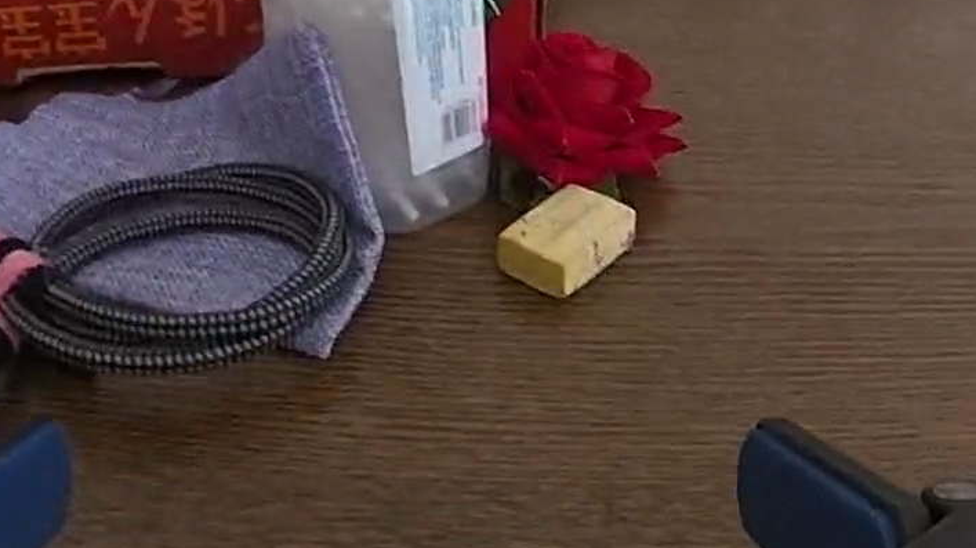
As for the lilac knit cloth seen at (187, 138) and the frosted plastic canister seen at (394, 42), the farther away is the lilac knit cloth.
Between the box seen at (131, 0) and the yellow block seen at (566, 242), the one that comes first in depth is the yellow block.
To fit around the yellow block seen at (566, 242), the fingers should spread 2.5 centimeters.
